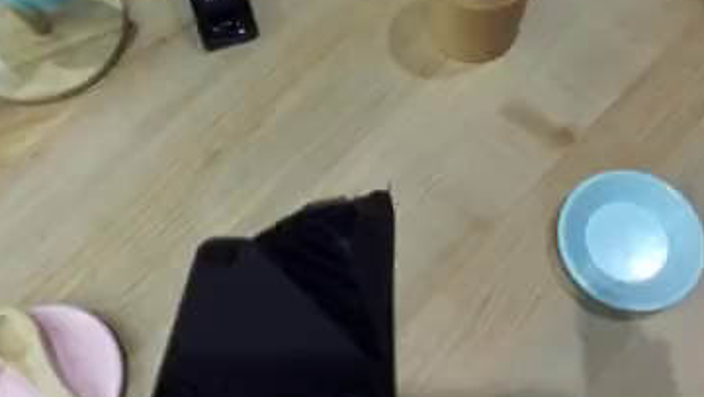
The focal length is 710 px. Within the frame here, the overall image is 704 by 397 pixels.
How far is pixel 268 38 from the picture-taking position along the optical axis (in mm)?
445

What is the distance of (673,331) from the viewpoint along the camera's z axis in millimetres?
371

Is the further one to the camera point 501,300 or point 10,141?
point 10,141

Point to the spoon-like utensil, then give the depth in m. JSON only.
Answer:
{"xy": [49, 386], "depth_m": 0.359}

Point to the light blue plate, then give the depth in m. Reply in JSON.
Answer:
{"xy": [632, 239], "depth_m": 0.385}

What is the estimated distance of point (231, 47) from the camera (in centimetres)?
44.3

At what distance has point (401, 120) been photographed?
1.381 feet

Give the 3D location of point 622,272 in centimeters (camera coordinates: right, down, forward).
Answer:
(14.6, 4.0, 37.9)

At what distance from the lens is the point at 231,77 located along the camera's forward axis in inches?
17.17

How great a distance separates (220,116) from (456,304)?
177 millimetres

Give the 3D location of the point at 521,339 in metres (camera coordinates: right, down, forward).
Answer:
(0.089, 0.074, 0.374)

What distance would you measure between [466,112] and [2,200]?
270mm

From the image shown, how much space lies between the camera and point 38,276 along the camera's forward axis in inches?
15.68

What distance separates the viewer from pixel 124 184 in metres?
0.414

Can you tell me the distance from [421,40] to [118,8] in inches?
7.46

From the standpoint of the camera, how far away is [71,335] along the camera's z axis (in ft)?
1.235

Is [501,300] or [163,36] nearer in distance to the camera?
[501,300]

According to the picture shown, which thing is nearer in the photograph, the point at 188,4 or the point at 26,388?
the point at 26,388

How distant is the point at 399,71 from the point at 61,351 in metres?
0.241
